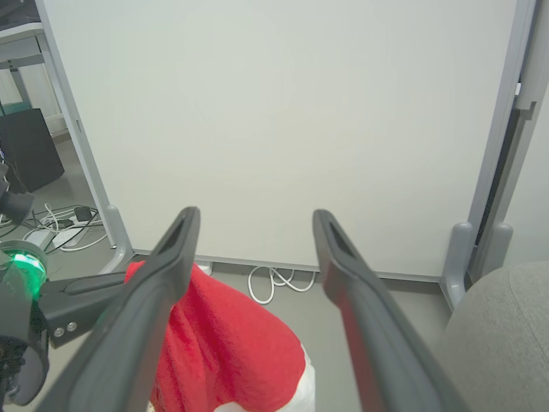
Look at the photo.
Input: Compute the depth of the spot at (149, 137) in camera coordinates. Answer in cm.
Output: 71.6 cm.
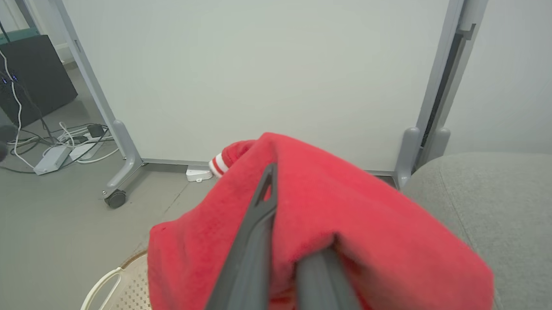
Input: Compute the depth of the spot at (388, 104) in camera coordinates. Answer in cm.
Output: 62.2 cm.
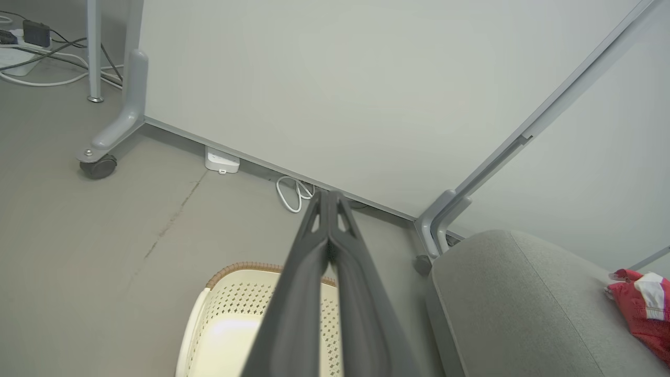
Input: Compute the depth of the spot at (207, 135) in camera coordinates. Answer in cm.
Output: 69.7 cm.
